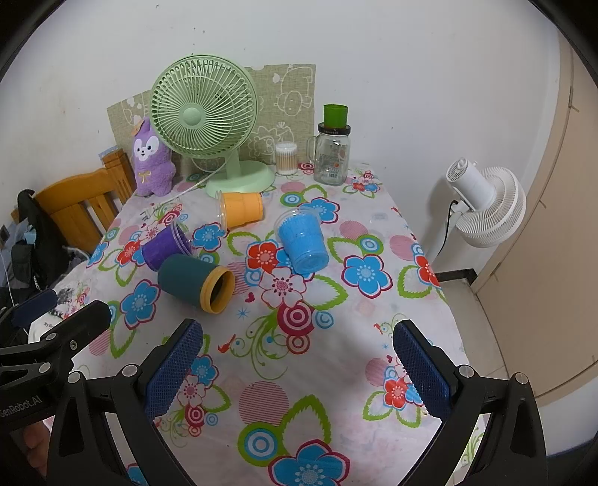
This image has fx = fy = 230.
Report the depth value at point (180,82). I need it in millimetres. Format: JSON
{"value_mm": 269}
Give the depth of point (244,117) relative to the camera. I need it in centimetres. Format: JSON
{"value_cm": 34.4}
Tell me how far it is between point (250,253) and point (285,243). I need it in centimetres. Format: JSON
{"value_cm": 7.4}
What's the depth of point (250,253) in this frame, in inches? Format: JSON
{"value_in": 15.0}
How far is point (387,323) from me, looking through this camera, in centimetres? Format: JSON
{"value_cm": 28.8}
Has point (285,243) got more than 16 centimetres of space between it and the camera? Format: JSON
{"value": true}
